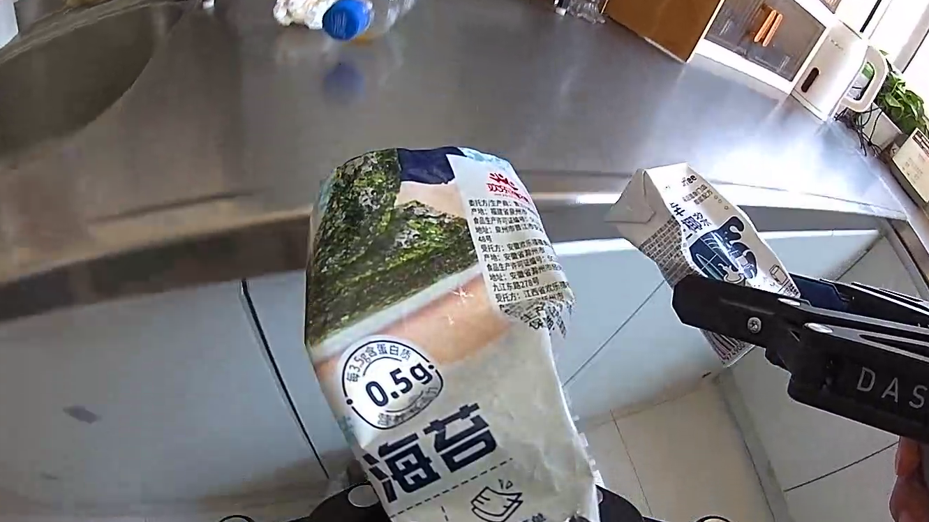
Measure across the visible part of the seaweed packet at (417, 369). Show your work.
True size ≈ 4.0 cm
Edges: (319, 383), (552, 352)
Apparent size = √((552 - 319)² + (383 - 352)²) = 235 px
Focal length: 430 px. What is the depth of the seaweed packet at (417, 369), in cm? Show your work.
Depth = focal length · true size / apparent size = 430 · 4.0 / 235 = 7.3 cm
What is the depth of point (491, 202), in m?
0.09
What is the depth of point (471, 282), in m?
0.07
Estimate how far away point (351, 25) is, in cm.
22.8
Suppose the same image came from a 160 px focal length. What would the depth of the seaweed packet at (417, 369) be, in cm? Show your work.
Depth = focal length · true size / apparent size = 160 · 4.0 / 235 = 2.7 cm
